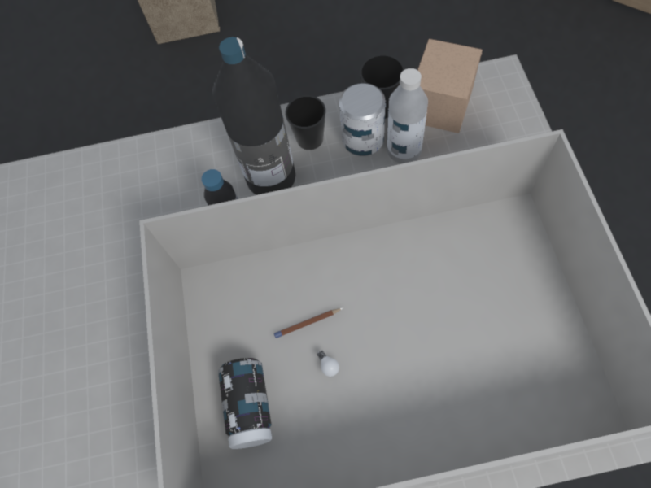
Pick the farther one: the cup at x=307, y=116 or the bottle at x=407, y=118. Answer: the cup
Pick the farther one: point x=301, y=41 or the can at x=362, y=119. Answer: point x=301, y=41
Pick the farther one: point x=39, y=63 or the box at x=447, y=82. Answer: point x=39, y=63
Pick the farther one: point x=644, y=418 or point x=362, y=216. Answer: point x=362, y=216
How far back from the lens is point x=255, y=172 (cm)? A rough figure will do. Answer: 91 centimeters
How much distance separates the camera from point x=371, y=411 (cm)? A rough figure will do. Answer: 82 centimeters
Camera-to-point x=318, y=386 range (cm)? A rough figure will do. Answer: 84 centimeters
